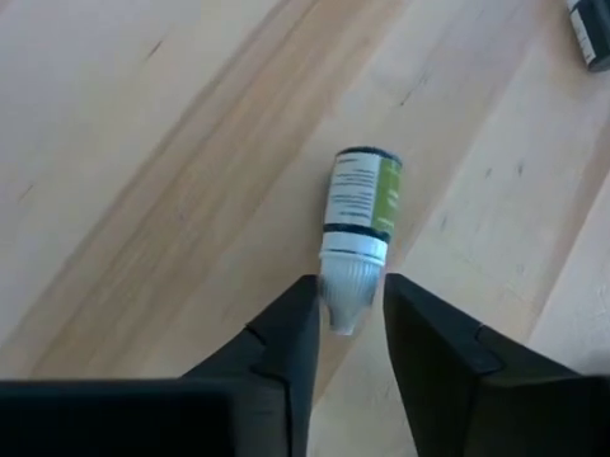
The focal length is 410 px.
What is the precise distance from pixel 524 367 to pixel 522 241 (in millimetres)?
80

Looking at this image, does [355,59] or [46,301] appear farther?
[355,59]

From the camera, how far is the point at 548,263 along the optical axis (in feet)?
0.421

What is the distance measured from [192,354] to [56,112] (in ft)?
0.244

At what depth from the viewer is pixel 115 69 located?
4.63 inches

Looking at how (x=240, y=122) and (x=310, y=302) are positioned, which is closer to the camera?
(x=310, y=302)

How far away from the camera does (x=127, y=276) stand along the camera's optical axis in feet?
0.356

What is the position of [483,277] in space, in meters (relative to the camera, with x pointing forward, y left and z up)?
(0.124, -0.054, -0.015)

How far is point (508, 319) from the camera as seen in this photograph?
0.403 ft

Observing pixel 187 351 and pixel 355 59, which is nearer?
pixel 187 351

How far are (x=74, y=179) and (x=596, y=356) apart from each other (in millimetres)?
161

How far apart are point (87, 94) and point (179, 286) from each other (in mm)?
59

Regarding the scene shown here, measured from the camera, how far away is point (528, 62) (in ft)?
0.461

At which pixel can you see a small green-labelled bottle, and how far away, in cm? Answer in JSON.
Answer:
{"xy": [360, 210], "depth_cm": 10.4}

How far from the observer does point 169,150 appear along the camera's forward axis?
0.116 metres

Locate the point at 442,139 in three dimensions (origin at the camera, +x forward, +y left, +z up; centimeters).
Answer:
(13.0, -4.4, 2.9)

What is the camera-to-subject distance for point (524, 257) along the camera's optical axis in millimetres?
128

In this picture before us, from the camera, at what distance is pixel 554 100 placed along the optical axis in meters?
0.140
